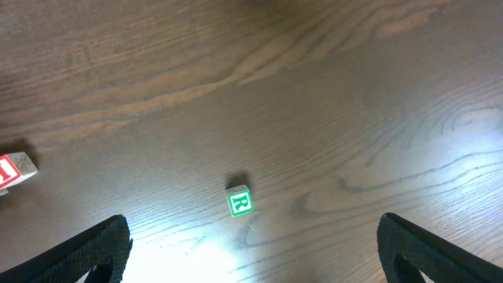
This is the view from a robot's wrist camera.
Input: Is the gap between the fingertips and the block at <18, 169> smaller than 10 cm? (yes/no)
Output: No
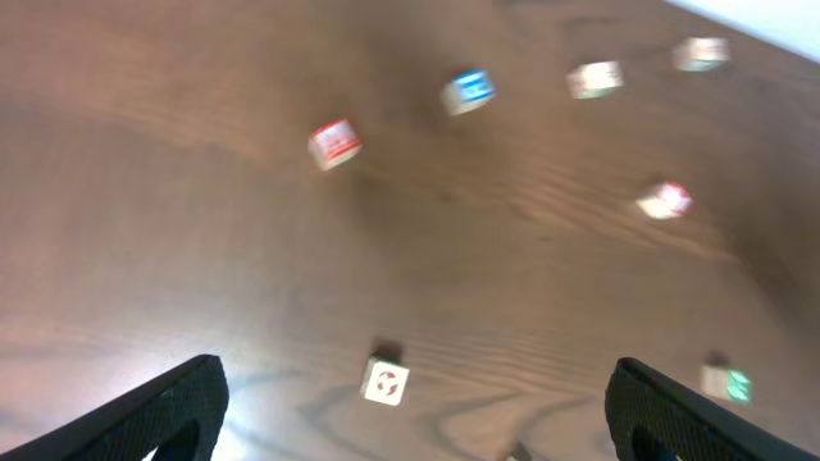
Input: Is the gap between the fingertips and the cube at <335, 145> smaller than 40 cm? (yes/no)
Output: Yes
